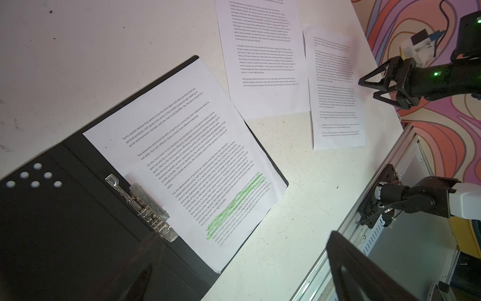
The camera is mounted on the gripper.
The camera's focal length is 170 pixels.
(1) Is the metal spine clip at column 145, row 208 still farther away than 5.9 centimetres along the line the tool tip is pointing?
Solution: Yep
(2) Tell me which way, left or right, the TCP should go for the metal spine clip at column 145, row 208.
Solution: Left
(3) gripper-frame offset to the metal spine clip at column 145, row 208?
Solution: 14.2 centimetres left / 10.2 centimetres down / 12.9 centimetres forward
